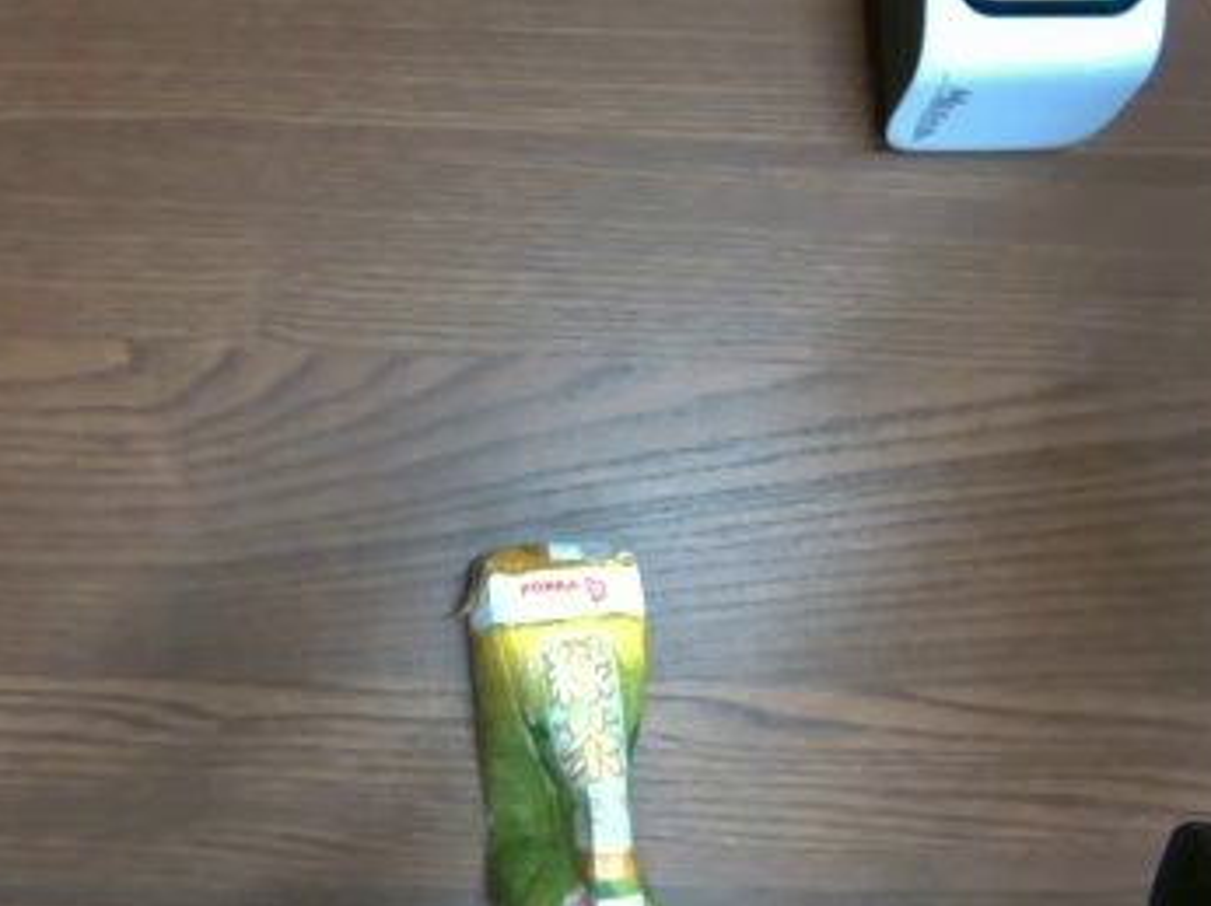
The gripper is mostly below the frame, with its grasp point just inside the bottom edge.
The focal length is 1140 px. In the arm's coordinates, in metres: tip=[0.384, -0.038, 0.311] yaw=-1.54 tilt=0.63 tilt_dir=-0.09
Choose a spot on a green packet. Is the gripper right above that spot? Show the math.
Green packet: pixel (561, 624)
Where the gripper would land: (447, 728)
Offset right in the image ≈ 0.035 m
Offset up in the image ≈ 0.036 m
Image right, in the arm's axes = (cos(yaw), sin(yaw)) = (cos(-1.54), sin(-1.54)) = (0.031, -1.000)
Image up, in the arm's axes = (-sin(yaw), cos(yaw)) = (1.000, 0.031)
Move = offset right × image right + offset up × image up = 0.035 × (0.031, -1.000) + 0.036 × (1.000, 0.031) = (0.037, -0.034) m
New position = tip + move = (0.384, -0.038) + (0.037, -0.034) = (0.421, -0.072) m
Length of the move = √(0.037² + (-0.034)²) = 0.050 m
Lined up (within 0.02 m)? 0.050 ≥ 0.02, so no
